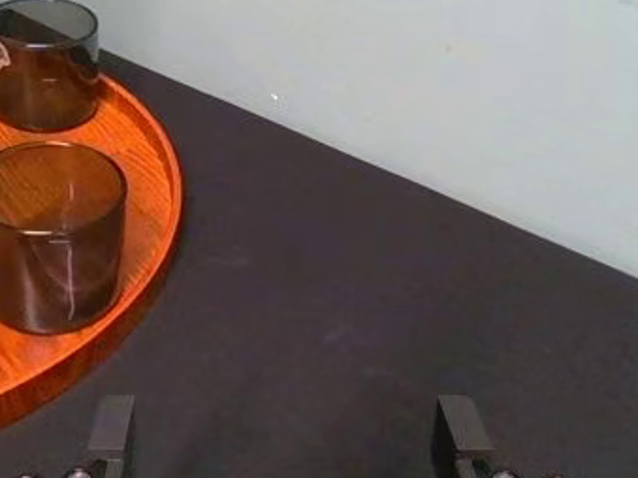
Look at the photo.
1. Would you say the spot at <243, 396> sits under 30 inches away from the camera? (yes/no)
yes
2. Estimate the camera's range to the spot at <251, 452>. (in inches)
11.6
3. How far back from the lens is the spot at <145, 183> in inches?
16.2
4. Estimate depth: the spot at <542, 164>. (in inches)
16.8
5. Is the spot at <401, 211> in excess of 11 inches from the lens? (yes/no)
yes
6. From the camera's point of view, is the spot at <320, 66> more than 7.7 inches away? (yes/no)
yes
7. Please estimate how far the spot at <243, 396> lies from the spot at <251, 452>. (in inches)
1.1
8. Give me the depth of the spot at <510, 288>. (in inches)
15.9
